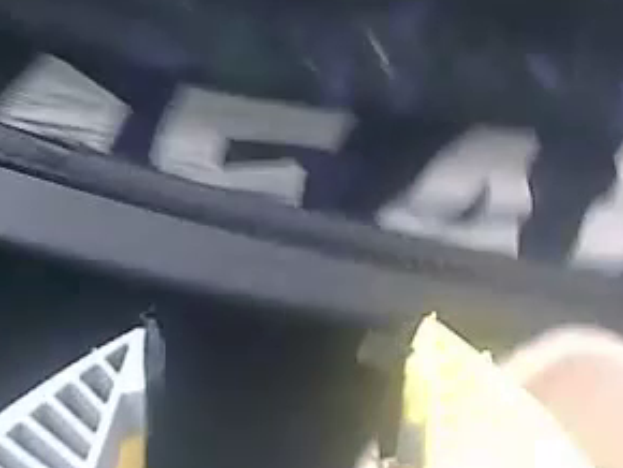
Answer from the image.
- Roughly how far is the point at 301,232 from the point at 5,91 in the actual scene (mm)?
- 91 millimeters
- Roughly how far is the point at 353,76 from the point at 59,134 in the actual scene (mm)?
- 84 millimeters
- Roughly how far is the point at 548,129 from the point at 168,16 in the actual scene (mm)?
- 127 millimeters
- The point at 230,213 is how far from the camera (mm)?
- 255 millimeters
- please estimate depth for the point at 168,16
Report lengths in mm.
- 254 millimeters
- please estimate depth for the point at 353,76
Report lengths in mm.
- 272 millimeters
